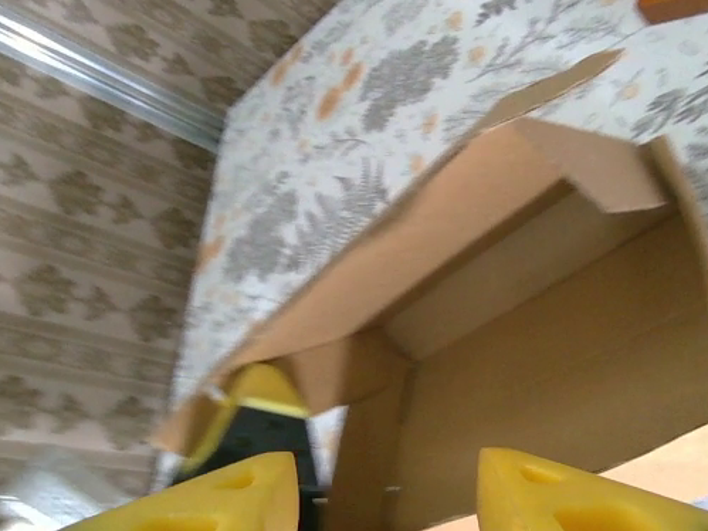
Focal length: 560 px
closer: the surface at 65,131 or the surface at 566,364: The surface at 566,364
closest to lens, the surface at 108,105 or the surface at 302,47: The surface at 302,47
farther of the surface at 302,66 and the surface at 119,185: The surface at 119,185
